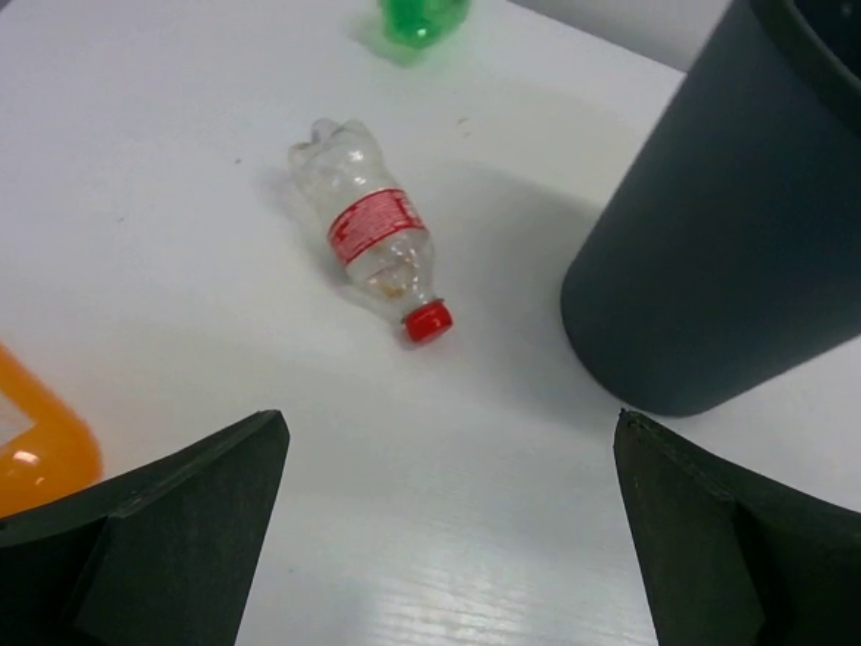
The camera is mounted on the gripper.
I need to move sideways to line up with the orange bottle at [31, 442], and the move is 18 cm left.
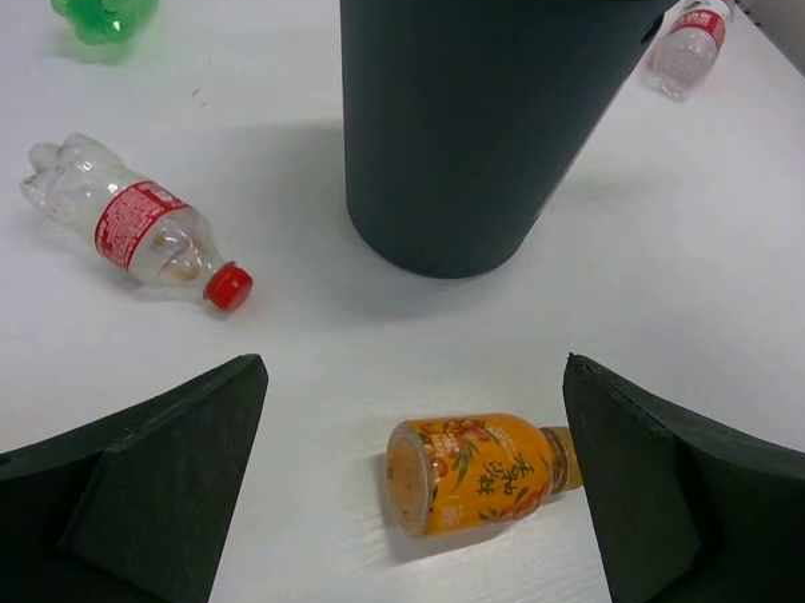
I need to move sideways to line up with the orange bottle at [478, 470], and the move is 3 cm right.
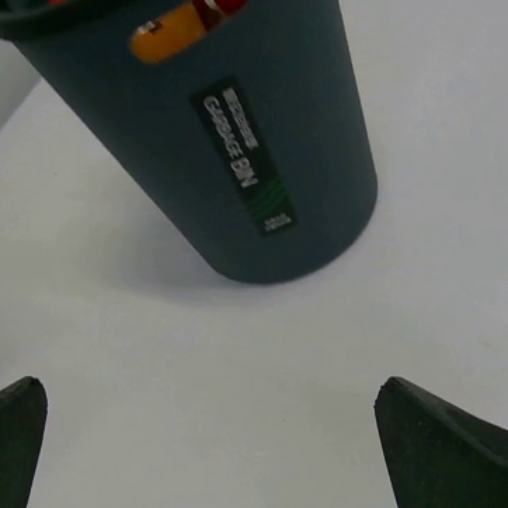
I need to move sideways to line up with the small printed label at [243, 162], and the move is 2 cm right.
